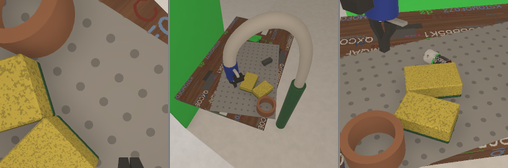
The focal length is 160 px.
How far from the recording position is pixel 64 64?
0.669 ft

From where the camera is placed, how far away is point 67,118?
0.642ft

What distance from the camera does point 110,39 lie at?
194mm

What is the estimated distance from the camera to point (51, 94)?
0.204 m

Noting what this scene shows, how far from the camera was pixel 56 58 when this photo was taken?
207 millimetres

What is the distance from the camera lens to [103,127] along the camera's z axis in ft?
0.603

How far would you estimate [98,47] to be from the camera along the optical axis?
19.7 centimetres
